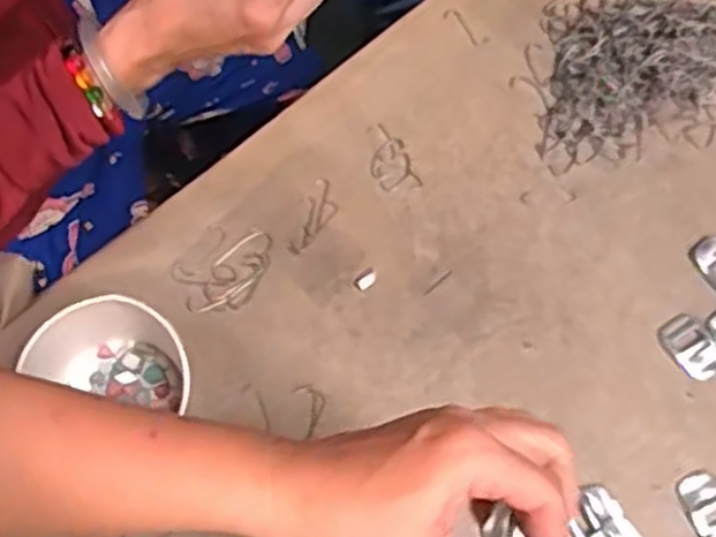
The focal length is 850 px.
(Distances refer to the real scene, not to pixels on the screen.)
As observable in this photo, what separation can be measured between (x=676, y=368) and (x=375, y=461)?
0.971 ft

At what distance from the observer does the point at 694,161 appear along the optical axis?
0.613 meters

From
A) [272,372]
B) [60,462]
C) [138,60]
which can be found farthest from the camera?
[272,372]

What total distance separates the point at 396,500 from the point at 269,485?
49 millimetres

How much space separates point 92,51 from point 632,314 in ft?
1.223

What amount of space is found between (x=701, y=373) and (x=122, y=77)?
0.397 meters

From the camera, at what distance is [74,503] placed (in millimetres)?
330

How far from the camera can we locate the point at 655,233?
0.590m

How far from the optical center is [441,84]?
0.619m

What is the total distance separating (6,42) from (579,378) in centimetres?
41.8

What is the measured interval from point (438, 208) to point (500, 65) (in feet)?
0.407

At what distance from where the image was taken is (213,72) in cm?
82.4

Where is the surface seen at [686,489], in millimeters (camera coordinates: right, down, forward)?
(195, 131, 532)

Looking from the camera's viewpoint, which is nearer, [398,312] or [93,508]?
[93,508]

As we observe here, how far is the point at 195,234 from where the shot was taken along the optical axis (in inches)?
22.13

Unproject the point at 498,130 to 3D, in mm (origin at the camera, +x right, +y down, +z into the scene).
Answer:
(99, -98, 611)

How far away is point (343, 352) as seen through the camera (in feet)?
1.792

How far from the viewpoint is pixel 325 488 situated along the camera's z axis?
1.089 feet

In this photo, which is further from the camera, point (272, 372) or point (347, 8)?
point (347, 8)

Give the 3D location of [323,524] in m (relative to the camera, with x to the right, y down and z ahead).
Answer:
(-0.013, 0.097, 0.329)

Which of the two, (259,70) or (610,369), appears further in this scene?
(259,70)

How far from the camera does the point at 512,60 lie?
63.1 cm

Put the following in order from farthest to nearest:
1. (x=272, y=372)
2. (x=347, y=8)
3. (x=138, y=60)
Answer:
(x=347, y=8) > (x=272, y=372) > (x=138, y=60)
